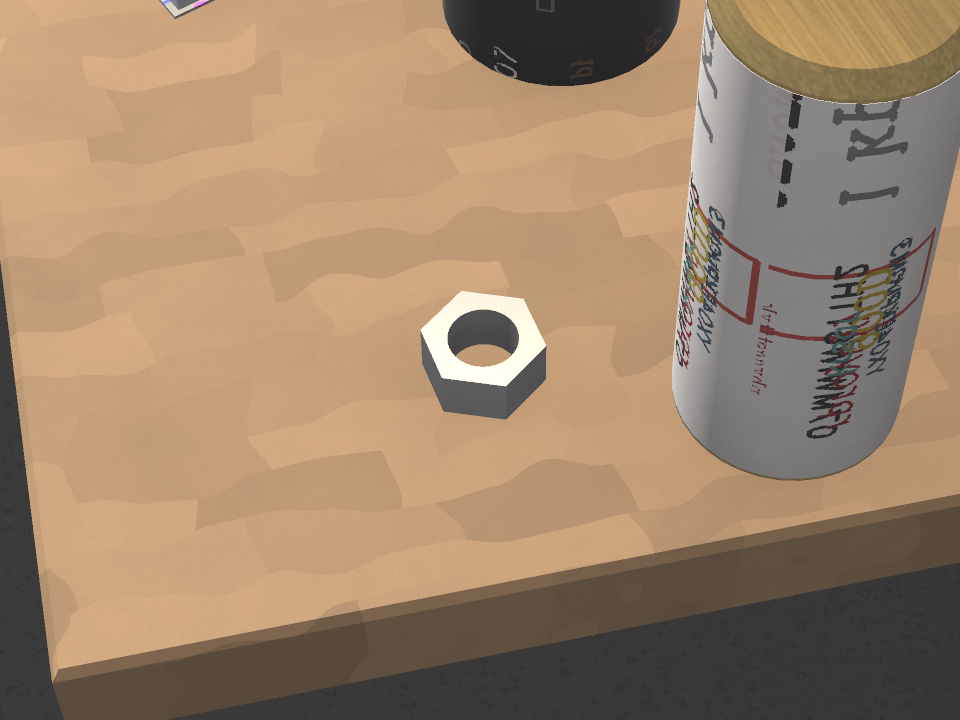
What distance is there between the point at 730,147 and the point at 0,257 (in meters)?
0.21

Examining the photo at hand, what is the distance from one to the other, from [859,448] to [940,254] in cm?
7.1

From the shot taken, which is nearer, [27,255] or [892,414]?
[892,414]

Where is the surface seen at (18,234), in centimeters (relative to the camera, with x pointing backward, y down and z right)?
(-57.7, -3.1, -11.4)

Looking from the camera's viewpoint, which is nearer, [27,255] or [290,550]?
[290,550]

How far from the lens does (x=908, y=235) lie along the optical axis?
46.3 centimetres

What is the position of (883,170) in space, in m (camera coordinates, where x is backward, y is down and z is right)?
(-0.442, -0.036, 0.077)

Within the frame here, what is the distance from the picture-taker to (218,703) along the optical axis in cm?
52.7

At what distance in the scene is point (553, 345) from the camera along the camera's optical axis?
0.56m

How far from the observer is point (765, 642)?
4.360 feet

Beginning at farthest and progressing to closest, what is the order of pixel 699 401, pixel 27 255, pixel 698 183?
pixel 27 255 > pixel 699 401 > pixel 698 183

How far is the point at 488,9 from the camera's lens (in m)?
0.58

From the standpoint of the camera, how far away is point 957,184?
583 millimetres

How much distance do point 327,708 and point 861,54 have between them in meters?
0.93

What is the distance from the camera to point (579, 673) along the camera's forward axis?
131.9 centimetres

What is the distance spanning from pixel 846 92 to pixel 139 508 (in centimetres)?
19.6

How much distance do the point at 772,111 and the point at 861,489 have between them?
12.6cm

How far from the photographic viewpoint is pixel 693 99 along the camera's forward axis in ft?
1.97

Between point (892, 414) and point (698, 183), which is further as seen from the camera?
point (892, 414)

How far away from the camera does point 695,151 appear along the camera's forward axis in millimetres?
472

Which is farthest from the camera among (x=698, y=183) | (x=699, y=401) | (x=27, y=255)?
(x=27, y=255)

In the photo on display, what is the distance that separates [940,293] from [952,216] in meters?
0.03

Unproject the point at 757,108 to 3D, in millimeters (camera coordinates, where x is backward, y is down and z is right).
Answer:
(-436, -47, 52)
